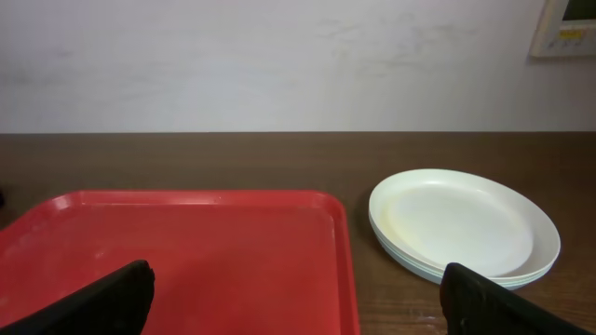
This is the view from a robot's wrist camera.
- fingertips → the red tray seen at <245, 249>: 25.5 cm
